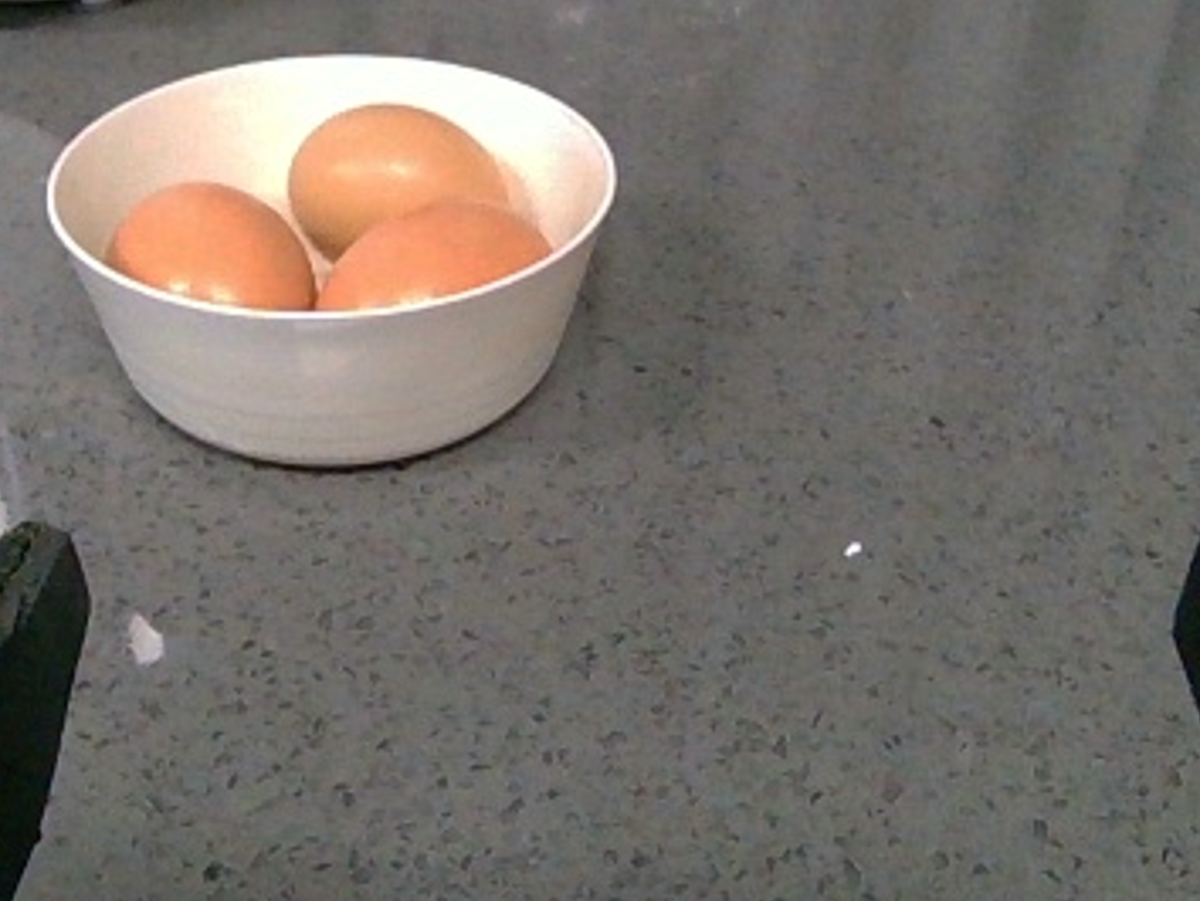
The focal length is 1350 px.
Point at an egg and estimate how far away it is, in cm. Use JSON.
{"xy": [198, 238], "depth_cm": 26.8}
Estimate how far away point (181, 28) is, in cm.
48.3
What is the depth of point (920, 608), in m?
0.24
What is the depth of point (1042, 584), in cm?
24.9
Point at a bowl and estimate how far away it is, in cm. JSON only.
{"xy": [371, 384], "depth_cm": 25.0}
